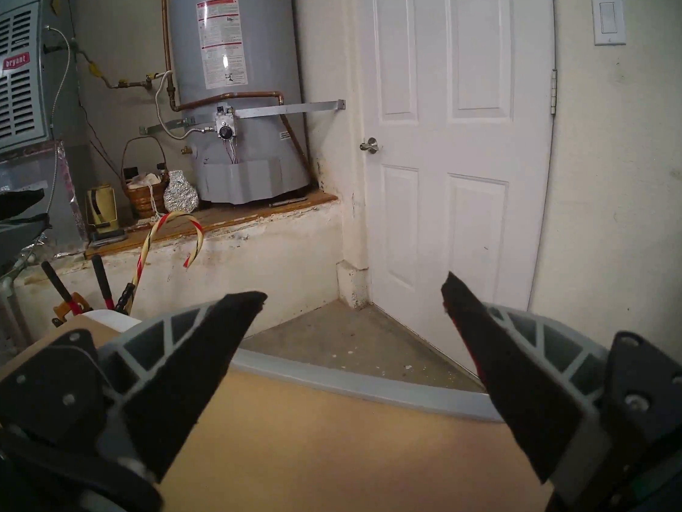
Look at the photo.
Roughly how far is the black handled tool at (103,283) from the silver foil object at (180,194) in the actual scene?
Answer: ~26 inches
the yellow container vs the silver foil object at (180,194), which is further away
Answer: The silver foil object
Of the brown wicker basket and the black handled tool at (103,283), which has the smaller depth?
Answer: The black handled tool
